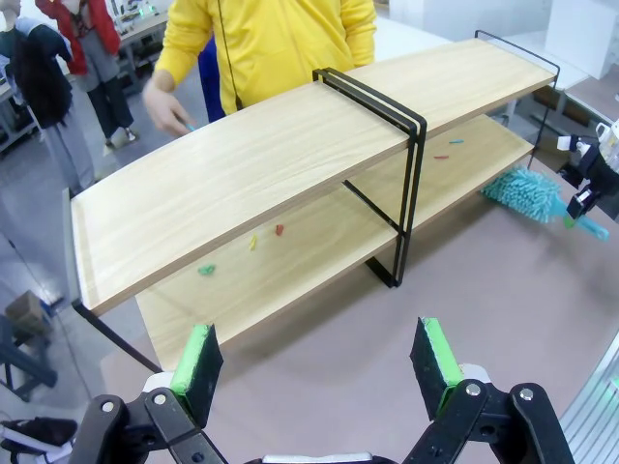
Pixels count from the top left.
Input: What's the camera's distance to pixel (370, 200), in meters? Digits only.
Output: 0.578
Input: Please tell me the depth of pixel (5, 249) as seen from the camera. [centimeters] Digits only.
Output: 206.5
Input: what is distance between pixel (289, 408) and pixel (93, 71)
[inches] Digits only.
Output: 107.1
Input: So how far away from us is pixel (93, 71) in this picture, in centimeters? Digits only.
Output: 209.4
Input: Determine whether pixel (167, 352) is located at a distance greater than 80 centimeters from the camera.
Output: No.
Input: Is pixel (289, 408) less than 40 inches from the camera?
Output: Yes.
